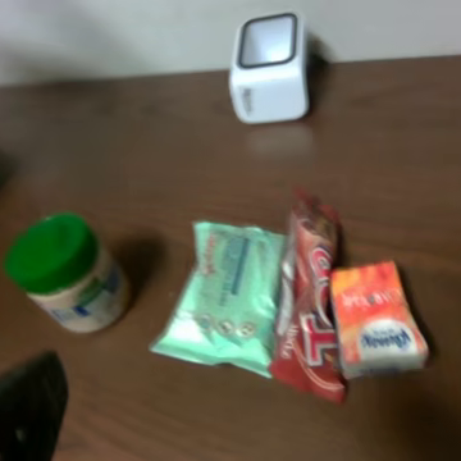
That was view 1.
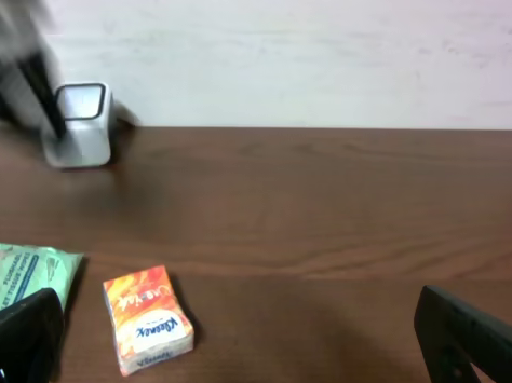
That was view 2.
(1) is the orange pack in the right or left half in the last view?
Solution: Left
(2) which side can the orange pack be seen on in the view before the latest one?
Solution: Right
